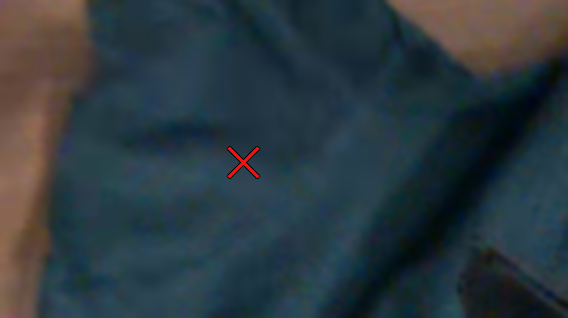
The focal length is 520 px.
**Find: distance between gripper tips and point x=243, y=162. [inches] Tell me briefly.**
4.4 inches away.

